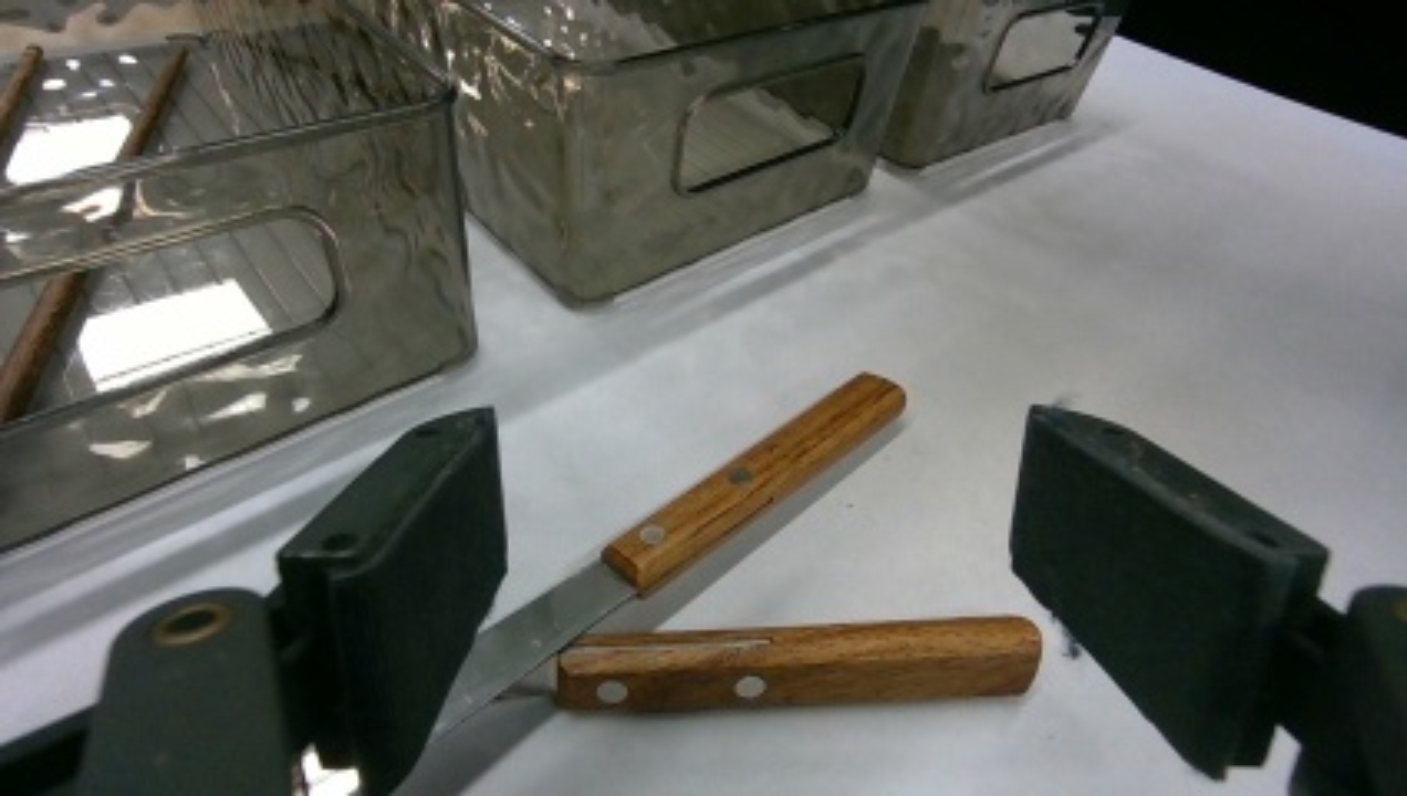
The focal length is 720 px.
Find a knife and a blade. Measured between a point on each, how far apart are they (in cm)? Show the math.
Knife: pixel (705, 515), depth ~ 16.0 cm
Blade: pixel (545, 625), depth ~ 14.1 cm
Offset in the image plane ~ 3.6 cm
Depth offset = 16.0 - 14.1 = 1.9 cm
Total distance = sqrt(offset in the image plane**2 + depth offset**2) = sqrt(3.6**2 + 1.9**2) = 4.1 cm
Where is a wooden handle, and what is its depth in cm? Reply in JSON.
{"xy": [665, 542], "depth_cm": 15.4}
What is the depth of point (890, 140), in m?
0.31
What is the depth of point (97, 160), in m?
0.25
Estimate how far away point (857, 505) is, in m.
0.19
